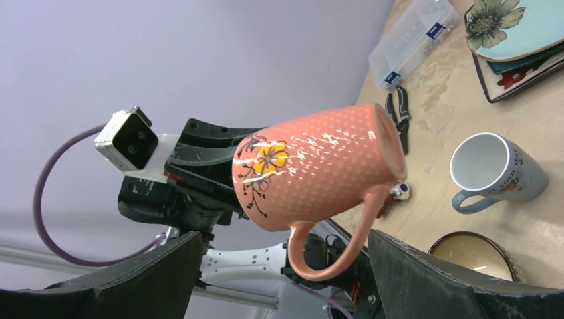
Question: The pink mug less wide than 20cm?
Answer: yes

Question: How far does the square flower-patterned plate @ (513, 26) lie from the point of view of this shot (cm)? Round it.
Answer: 39

